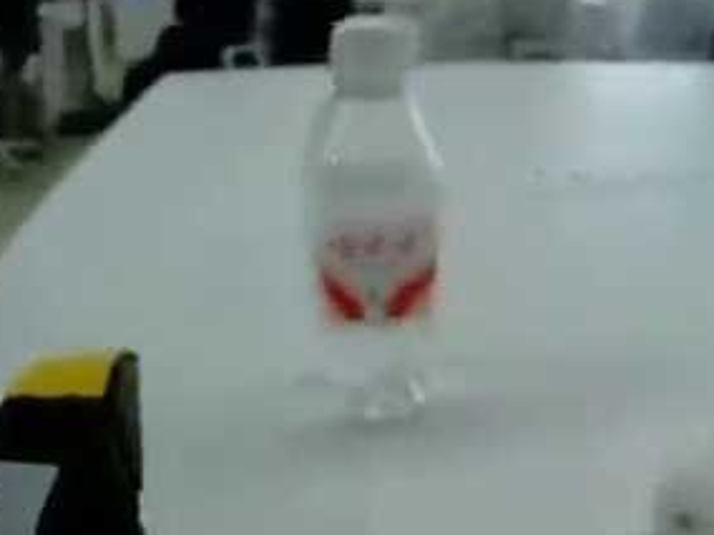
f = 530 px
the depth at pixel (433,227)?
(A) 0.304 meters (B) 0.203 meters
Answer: B
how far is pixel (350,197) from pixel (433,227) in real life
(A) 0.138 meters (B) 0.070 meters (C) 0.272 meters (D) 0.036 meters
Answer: D
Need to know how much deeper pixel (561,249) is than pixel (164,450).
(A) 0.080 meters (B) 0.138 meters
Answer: B
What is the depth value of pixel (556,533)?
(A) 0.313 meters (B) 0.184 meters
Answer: B
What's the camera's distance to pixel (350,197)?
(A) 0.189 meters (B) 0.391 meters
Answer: A
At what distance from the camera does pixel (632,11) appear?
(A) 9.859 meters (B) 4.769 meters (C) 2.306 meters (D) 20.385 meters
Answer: C
